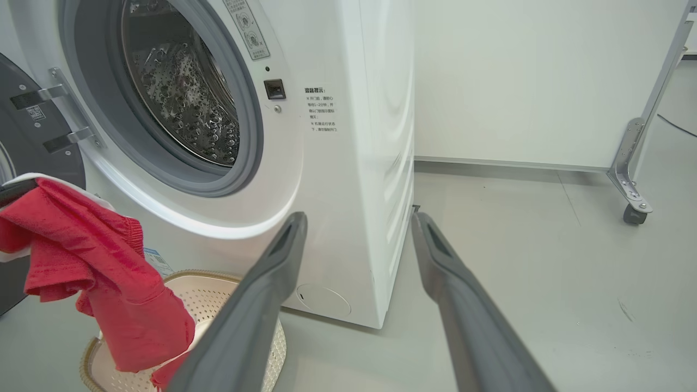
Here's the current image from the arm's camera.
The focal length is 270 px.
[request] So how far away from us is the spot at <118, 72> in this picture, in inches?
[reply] Roughly 16.2 inches.
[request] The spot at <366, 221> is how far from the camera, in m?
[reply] About 0.343 metres from the camera.
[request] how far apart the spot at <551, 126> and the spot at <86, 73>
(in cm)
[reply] Close to 102.7 centimetres.
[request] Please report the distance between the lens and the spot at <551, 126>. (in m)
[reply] I'd estimate 0.729 metres.
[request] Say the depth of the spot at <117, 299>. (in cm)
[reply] 26.8 centimetres from the camera.
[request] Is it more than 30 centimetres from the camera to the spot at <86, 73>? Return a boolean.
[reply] True
